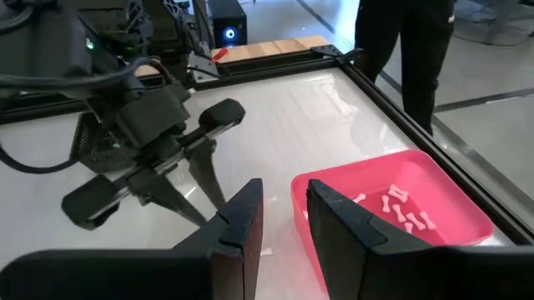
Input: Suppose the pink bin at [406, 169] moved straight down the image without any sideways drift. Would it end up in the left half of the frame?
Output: no
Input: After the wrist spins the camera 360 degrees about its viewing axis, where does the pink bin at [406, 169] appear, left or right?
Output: right
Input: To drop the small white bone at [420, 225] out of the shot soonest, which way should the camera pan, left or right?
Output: left
